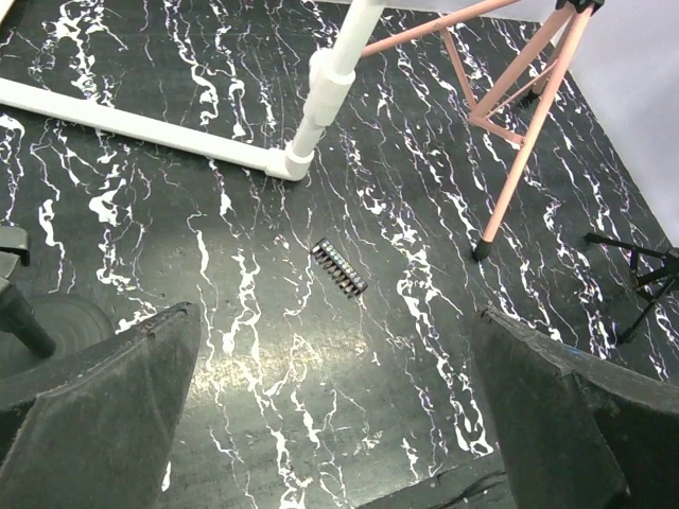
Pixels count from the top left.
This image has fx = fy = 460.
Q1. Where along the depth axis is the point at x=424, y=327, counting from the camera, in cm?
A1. About 54.4 cm

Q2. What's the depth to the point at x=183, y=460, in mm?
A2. About 406 mm

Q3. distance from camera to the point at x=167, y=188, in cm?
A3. About 51.3 cm

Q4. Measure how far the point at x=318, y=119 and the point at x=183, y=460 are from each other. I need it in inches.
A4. About 13.7 in

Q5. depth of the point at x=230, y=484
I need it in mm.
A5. About 410 mm

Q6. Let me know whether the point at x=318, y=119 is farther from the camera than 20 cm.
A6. Yes

